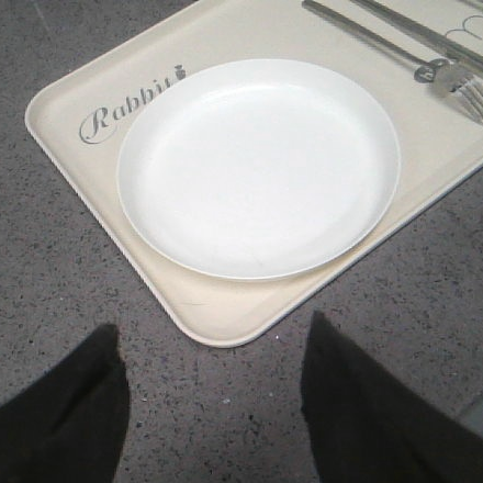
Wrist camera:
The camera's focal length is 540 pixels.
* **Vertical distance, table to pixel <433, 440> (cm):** 20.7
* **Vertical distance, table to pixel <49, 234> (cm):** 0.0
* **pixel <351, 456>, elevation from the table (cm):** 18.8
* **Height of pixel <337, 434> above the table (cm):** 18.4
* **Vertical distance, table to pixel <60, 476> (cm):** 20.7
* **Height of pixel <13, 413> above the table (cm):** 21.1
